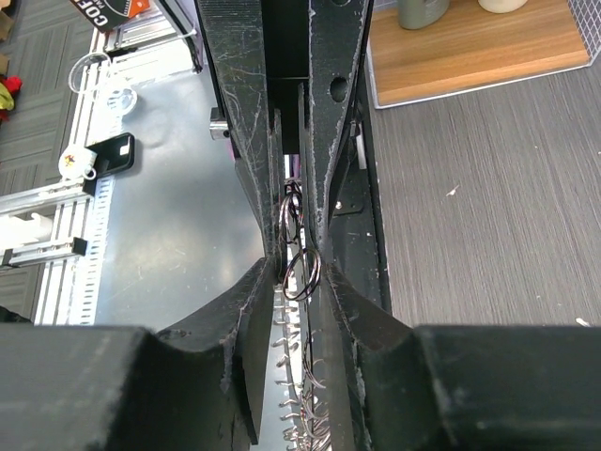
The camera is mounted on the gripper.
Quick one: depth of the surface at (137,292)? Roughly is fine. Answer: 59 cm
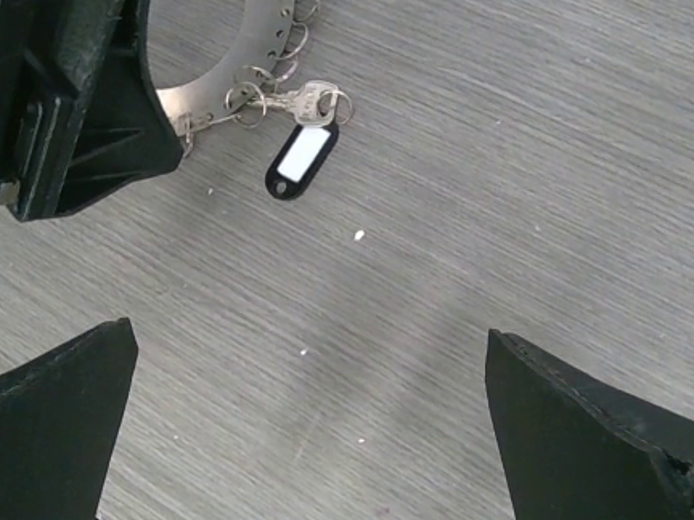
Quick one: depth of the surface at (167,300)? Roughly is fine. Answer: 32 cm
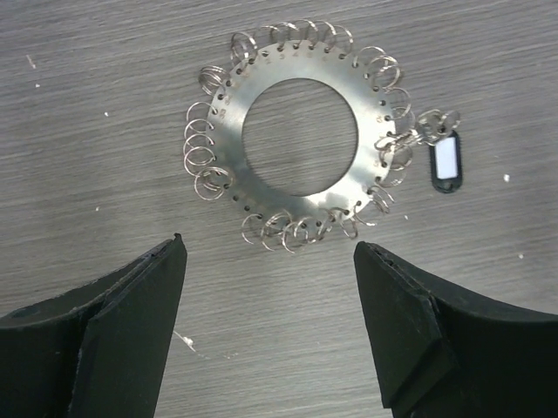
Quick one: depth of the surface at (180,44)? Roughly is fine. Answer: 25 cm
